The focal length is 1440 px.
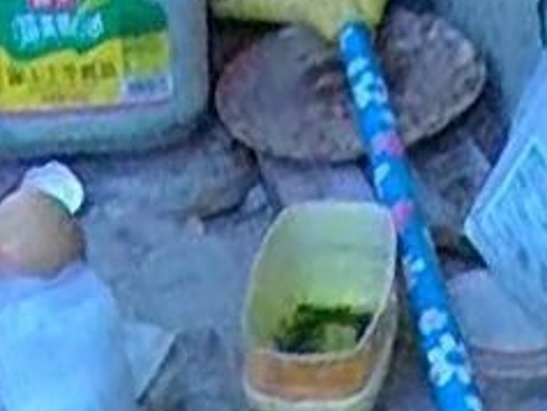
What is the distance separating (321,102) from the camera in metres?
1.017

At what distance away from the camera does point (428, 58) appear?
1.040m

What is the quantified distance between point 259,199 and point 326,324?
0.146 m

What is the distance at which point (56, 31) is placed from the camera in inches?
38.03

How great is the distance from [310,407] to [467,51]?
368mm

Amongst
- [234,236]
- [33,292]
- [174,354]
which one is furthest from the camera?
[234,236]

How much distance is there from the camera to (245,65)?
3.350ft

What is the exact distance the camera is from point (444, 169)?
98.4cm

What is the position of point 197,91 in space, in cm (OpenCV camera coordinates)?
(-5.3, -8.0, 101.0)

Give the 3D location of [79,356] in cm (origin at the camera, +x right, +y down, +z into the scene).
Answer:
(-8.4, 6.5, 62.0)

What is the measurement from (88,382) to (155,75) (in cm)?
39.1

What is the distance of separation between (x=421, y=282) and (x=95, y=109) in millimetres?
297

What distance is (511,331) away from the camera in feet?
2.669

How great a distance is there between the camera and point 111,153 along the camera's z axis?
998 millimetres

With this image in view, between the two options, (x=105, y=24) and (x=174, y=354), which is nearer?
(x=174, y=354)

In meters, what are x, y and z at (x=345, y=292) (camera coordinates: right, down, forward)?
(0.043, 0.052, 0.863)

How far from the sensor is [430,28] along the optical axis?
1060mm

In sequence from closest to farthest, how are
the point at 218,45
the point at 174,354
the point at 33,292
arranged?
the point at 33,292 < the point at 174,354 < the point at 218,45

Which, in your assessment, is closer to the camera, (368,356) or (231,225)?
(368,356)

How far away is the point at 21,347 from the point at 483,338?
28.6cm

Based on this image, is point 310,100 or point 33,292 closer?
point 33,292

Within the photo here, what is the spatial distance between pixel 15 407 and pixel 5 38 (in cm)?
36.3

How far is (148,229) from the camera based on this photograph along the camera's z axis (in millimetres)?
1001
